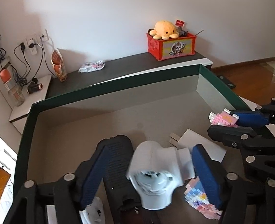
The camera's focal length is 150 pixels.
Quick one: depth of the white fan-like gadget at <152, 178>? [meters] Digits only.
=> 0.121
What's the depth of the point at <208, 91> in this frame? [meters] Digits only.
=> 0.219
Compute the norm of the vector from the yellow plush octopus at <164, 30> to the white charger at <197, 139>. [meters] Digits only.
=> 0.948
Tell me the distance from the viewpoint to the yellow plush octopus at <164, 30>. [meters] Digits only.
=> 0.886
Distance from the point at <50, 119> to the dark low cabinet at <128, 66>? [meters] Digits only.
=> 0.847
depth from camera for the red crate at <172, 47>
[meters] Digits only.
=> 0.973
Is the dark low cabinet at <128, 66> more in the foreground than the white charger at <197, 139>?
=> no
